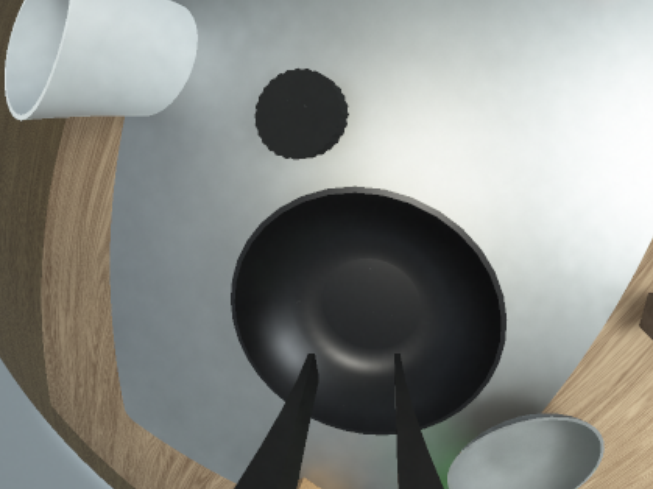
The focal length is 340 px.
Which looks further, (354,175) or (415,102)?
(354,175)

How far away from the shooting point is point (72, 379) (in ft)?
1.326

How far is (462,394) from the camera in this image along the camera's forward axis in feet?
0.594

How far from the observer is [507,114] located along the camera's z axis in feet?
0.536

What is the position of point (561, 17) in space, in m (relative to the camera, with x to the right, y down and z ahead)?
(0.128, -0.136, 0.135)

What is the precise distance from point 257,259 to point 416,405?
0.137m

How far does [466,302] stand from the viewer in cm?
18.4

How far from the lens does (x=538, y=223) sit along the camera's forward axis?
0.173 m

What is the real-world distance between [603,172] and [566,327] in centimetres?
10.5

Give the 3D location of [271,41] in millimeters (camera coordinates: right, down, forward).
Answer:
(-39, -128, 192)

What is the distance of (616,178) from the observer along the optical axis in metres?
0.150

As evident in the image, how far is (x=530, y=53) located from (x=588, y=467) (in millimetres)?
311

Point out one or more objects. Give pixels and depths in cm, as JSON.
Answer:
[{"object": "cap", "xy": [301, 114], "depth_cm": 18.2}, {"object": "bowl", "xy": [368, 307], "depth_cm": 21.6}, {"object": "mug", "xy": [100, 47], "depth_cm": 13.6}]

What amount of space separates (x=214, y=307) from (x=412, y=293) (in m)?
0.153

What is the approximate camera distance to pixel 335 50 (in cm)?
18.2

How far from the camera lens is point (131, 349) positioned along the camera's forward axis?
31.7 cm

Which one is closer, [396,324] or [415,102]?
[415,102]
